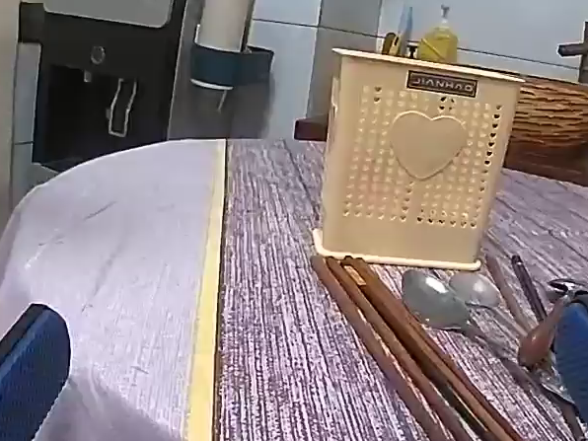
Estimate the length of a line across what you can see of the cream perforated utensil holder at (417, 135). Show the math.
Actual size ≈ 13.4 cm
Edges: (326, 150), (499, 174)
Size in the image = √((499 − 326)² + (174 − 150)²) = 175 px
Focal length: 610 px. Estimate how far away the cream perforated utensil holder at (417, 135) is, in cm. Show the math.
Depth = focal length × actual size / size in the image = 610 × 13.4 / 175 = 46.7 cm
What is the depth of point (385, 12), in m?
1.536
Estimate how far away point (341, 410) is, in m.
0.256
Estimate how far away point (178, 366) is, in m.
0.273
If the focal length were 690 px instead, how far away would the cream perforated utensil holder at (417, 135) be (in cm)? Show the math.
Depth = focal length × actual size / size in the image = 690 × 13.4 / 175 = 52.8 cm
